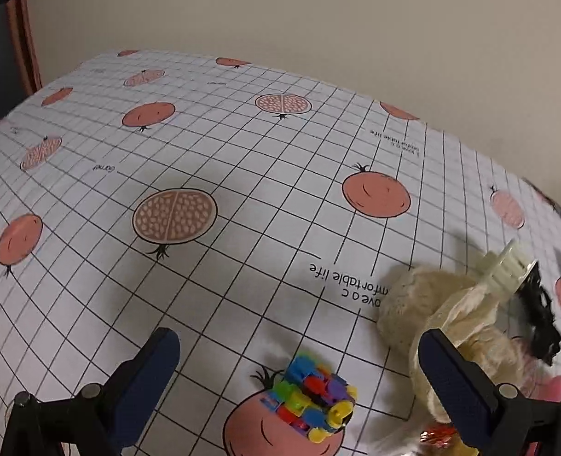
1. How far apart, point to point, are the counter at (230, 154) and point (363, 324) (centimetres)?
21.4
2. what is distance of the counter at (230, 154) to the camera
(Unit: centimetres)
29.5
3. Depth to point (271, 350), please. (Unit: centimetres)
17.6
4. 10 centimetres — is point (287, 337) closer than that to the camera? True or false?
false
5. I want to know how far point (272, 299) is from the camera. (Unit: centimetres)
19.9
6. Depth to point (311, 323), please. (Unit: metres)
0.190
